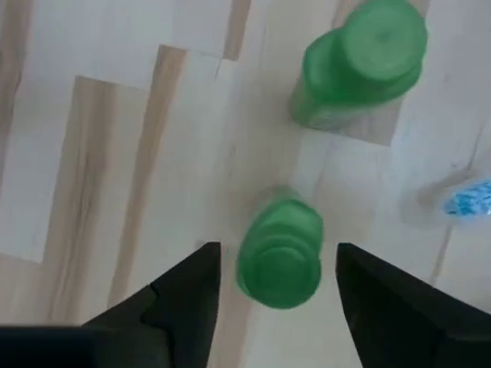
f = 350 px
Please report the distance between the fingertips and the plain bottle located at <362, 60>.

approximately 0.060 meters

